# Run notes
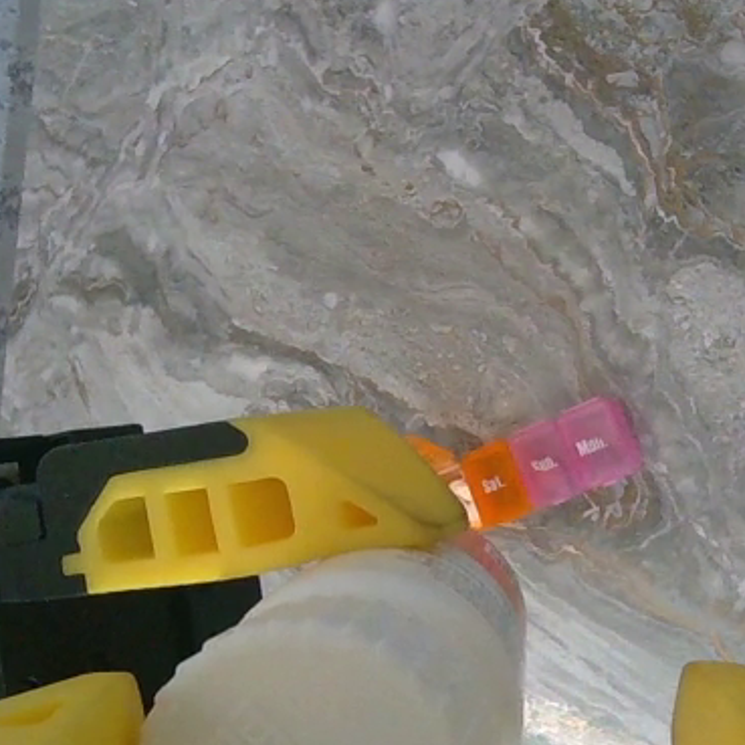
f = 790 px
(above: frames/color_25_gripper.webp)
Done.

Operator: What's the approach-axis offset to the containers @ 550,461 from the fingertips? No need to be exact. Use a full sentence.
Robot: The fingertips would draw even with the containers @ 550,461 after a forward move of 11in.
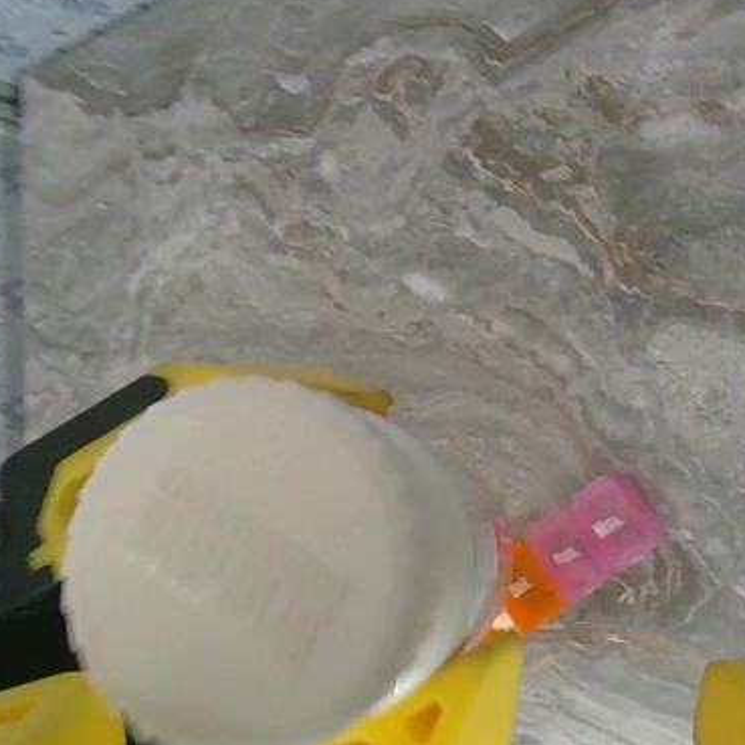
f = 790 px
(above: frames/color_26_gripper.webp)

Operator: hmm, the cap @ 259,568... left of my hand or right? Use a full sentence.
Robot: For alignment with the cap @ 259,568, the direction of travel is left.
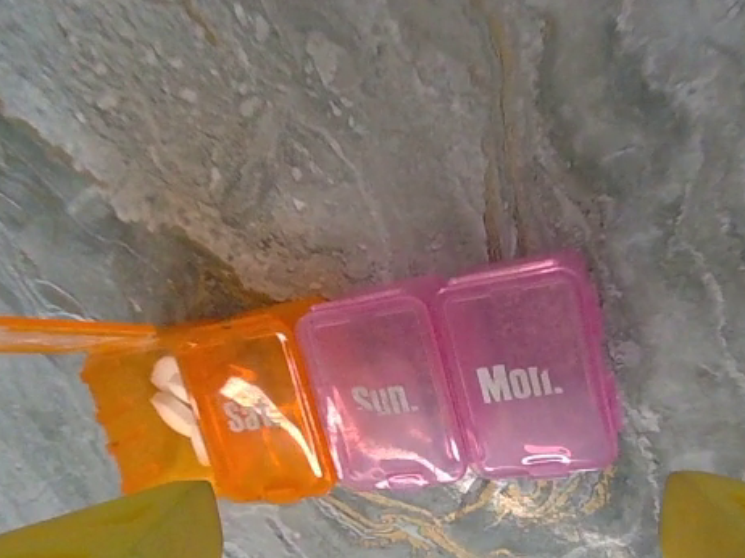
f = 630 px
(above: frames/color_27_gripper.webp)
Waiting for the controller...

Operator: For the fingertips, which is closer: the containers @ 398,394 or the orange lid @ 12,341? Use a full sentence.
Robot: Relative to the fingertips, the closer of the containers @ 398,394 and the orange lid @ 12,341 is the containers.
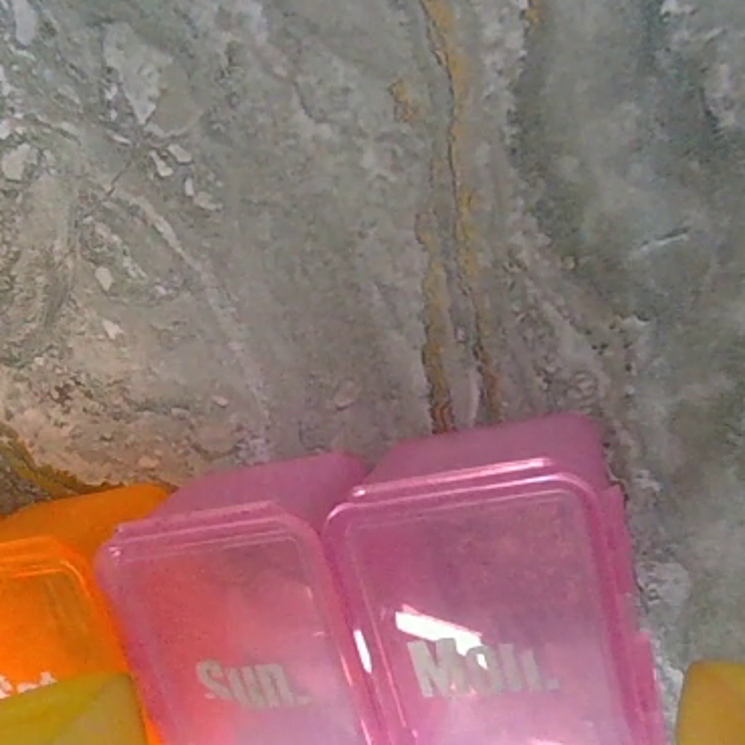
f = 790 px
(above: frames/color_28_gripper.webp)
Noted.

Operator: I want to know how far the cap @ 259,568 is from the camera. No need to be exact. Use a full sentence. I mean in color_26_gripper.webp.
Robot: The photo places the cap @ 259,568 at a depth of 3in.
